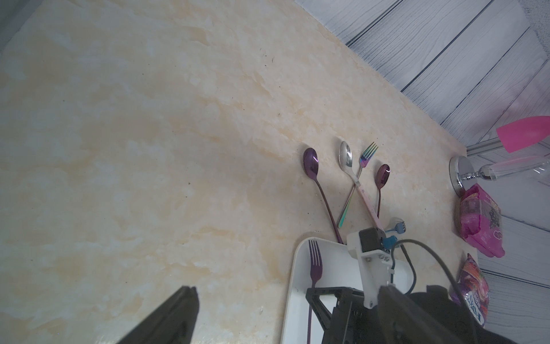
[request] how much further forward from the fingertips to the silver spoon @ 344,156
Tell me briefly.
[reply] That'd be 0.316 meters.
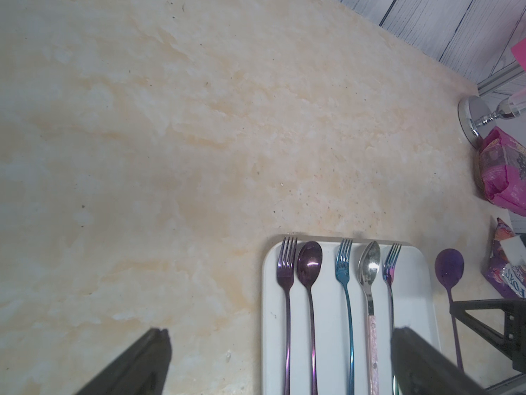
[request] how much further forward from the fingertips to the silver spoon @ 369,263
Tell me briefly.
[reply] That'd be 0.191 meters.
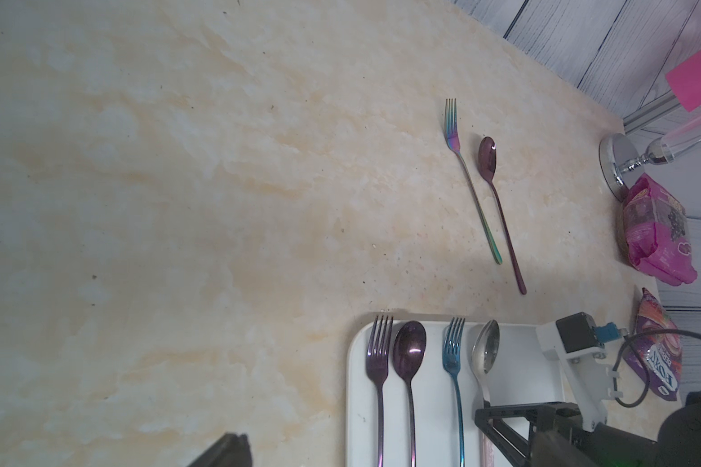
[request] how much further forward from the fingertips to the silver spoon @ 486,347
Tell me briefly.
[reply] That'd be 0.191 meters.
